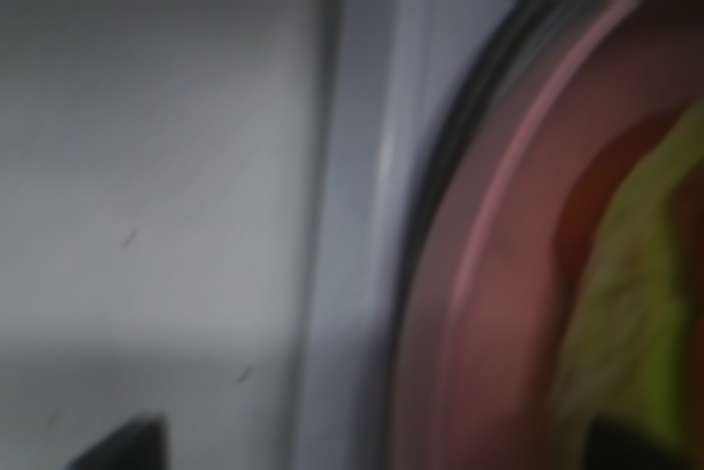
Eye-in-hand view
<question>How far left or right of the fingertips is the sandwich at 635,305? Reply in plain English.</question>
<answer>6 cm to the right, approximately.</answer>
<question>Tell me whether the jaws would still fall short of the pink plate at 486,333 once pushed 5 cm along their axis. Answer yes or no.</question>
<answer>no</answer>
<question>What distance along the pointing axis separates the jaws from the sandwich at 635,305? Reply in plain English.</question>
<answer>4 cm along the approach axis.</answer>
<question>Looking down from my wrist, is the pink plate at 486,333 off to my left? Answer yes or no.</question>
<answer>no</answer>
